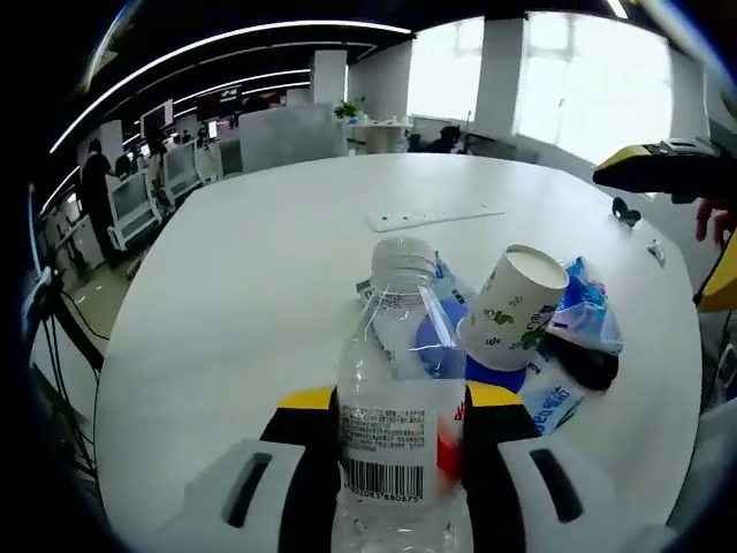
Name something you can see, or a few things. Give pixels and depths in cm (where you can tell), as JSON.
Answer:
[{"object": "clear water bottle", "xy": [395, 398]}, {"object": "desk", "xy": [230, 288], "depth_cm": 24.4}]

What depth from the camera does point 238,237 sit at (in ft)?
1.092

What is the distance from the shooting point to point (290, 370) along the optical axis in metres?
0.177

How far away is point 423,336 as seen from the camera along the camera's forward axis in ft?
0.287

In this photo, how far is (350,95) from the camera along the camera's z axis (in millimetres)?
4356

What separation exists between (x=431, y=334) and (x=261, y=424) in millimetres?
147

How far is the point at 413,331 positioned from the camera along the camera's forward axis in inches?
3.51

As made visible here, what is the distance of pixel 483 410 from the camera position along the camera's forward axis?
0.247ft

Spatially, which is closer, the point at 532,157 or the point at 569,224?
the point at 569,224

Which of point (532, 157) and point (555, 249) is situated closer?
point (555, 249)

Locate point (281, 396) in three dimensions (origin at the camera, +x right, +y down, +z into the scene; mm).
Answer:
(-84, 86, 158)

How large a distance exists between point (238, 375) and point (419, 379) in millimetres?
169

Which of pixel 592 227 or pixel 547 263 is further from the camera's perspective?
pixel 592 227

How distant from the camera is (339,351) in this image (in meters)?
0.196

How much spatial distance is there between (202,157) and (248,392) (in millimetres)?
3113

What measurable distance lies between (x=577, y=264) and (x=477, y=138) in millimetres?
2762

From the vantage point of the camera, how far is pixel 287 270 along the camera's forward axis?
0.276 meters

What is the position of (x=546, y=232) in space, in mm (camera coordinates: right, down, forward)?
(312, -104, 414)
